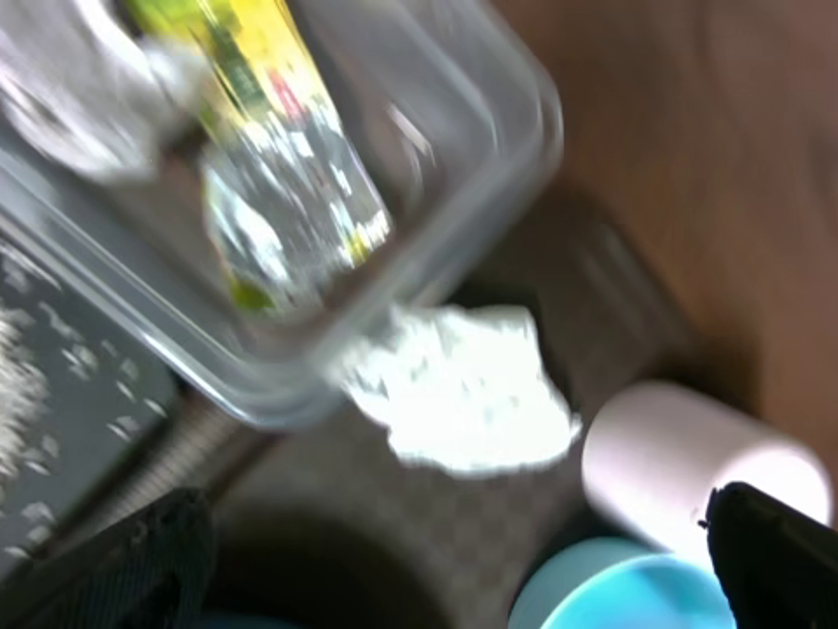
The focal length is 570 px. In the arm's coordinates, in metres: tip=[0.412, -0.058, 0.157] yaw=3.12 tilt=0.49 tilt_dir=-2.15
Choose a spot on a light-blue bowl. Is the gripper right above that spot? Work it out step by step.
Light-blue bowl: at (613, 584)
Where the gripper would land: (355, 379)
Gap right in the picture ≈ 0.114 m
Gap up in the picture ≈ -0.095 m
Picture right, in the arm's axes = (cos(yaw), sin(yaw)) = (cos(3.12), sin(3.12)) = (-1.000, 0.022)
Picture up, in the arm's axes = (-sin(yaw), cos(yaw)) = (-0.022, -1.000)
Move = gap right * picture right + gap up * picture up = 0.114 * (-1.000, 0.022) + (-0.095) * (-0.022, -1.000) = (-0.112, 0.098) m
Goal = tip + move = (0.412, -0.058) + (-0.112, 0.098) = (0.300, 0.040) m
Distance to move = sqrt((-0.112)^2 + 0.098^2) = 0.149 m
Lined up (within 0.02 m)? 0.149 >= 0.02, so no
